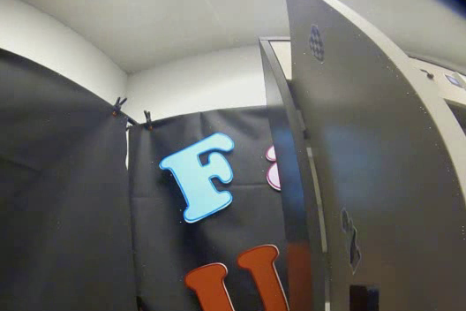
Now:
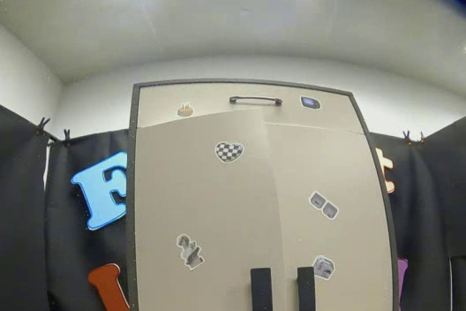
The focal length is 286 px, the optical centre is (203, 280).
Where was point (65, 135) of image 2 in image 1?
[146, 117]
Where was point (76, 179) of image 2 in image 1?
[165, 164]
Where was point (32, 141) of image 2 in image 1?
[109, 121]
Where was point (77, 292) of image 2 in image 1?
[171, 298]
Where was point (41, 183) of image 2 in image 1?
[122, 168]
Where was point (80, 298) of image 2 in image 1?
[176, 304]
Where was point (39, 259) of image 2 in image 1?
[125, 257]
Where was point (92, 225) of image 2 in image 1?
[189, 217]
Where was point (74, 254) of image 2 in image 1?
[167, 251]
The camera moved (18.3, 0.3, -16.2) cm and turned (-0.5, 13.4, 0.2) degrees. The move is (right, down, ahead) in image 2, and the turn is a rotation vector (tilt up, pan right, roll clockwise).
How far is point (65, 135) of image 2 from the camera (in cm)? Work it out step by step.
Same point in image 1: (146, 117)
Lens distortion: too large to triangulate
Depth ≈ 104.9 cm
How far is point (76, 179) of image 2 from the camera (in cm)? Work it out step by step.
Same point in image 1: (165, 164)
Lens distortion: too large to triangulate
Depth ≈ 105.9 cm
